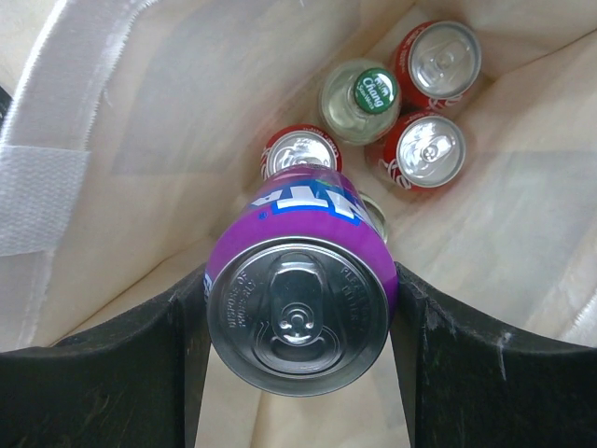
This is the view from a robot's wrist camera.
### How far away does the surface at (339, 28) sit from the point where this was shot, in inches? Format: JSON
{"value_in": 10}

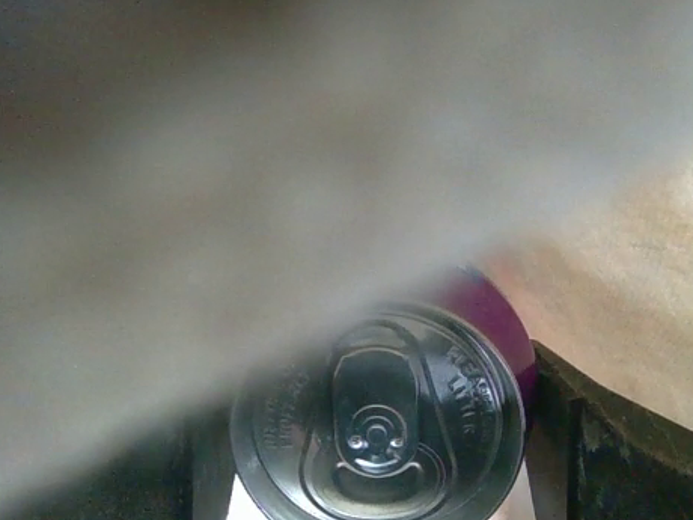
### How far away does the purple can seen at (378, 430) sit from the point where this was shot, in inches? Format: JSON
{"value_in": 4}

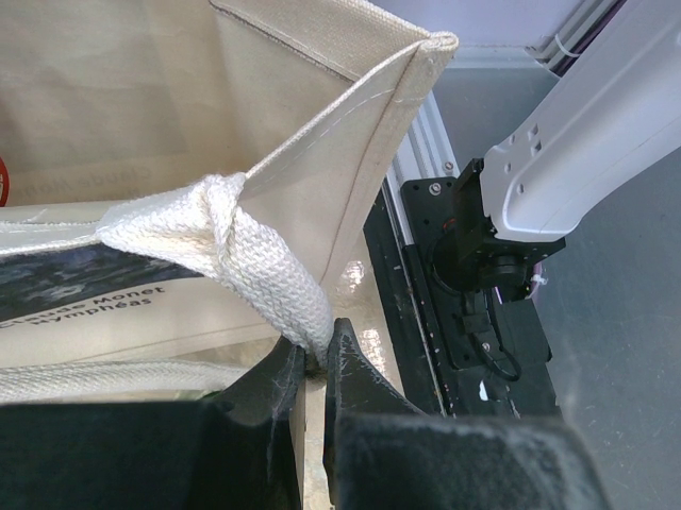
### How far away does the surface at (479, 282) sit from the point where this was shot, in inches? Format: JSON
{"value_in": 13}

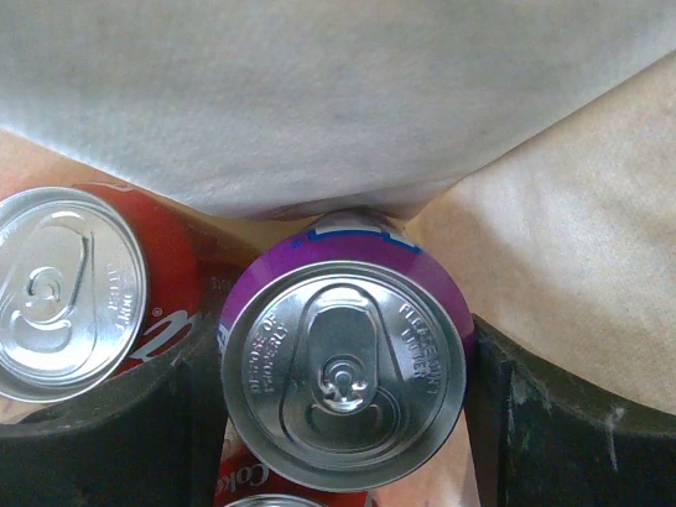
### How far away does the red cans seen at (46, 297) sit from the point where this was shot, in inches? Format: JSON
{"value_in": 5}

